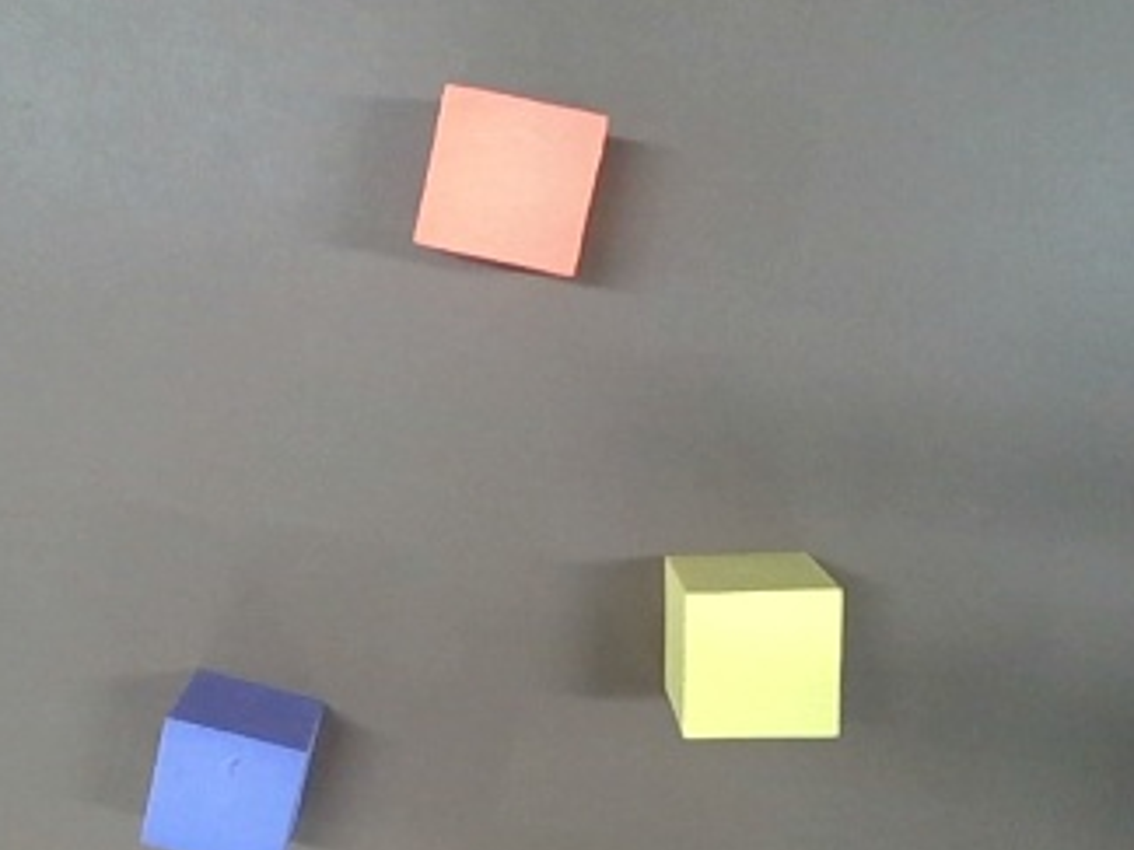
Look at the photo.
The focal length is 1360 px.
Q: Cutting the print down the middle and keeping only the left piece, would you still have most of the yellow block at x=757, y=624?
A: No
Q: If a detector's box for the orange block at x=516, y=162 landed squarely on the yellow block at x=757, y=624, is the box displaced to the right or left of where it belongs?
A: Right
